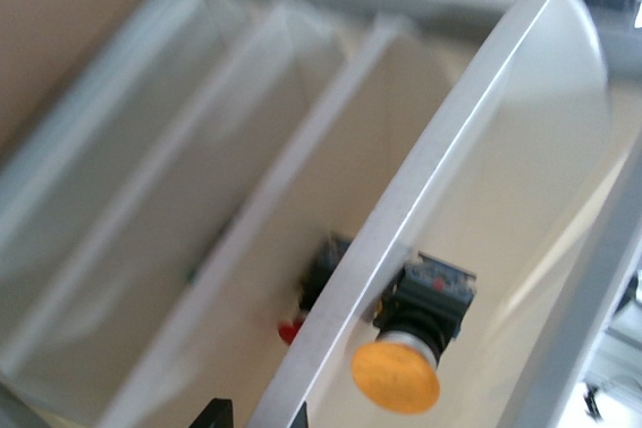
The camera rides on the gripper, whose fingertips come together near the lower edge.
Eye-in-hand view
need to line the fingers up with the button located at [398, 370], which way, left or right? right
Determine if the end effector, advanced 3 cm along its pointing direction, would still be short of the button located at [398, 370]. No.
